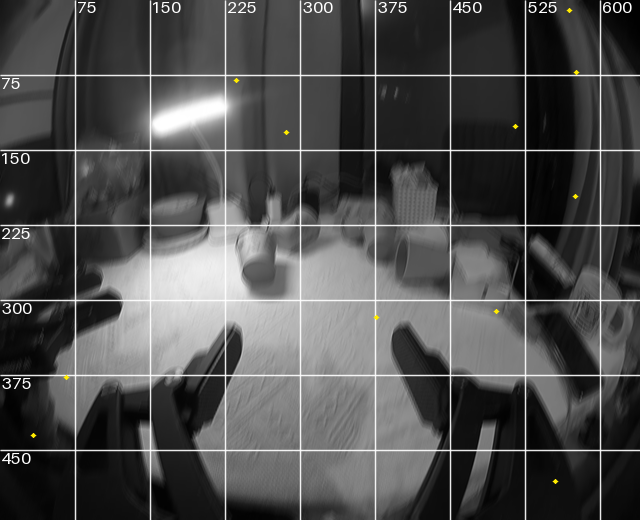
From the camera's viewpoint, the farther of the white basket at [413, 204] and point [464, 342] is the white basket at [413, 204].
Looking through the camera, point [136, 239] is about 49 centimeters away.
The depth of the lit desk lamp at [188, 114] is 35 centimeters.
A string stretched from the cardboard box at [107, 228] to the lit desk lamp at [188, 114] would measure 30 centimeters.
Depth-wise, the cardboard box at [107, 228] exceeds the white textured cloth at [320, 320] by 8 centimeters.
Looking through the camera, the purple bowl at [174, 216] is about 47 centimeters away.
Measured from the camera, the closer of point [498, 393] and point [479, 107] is point [498, 393].
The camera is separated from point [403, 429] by 17 centimeters.
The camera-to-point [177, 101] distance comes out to 43 centimeters.
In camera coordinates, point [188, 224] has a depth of 51 centimeters.
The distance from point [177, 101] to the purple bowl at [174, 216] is 29 centimeters.
